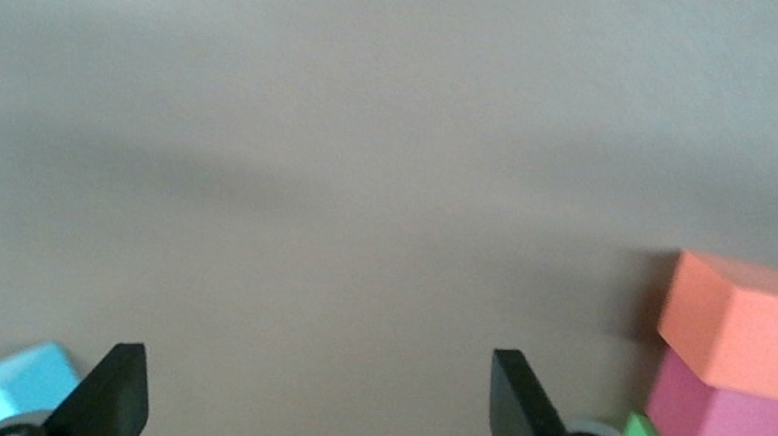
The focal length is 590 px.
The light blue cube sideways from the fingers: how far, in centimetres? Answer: 21.3 to the left
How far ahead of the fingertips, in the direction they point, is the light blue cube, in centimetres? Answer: 19.6
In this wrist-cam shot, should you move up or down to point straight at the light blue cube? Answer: down
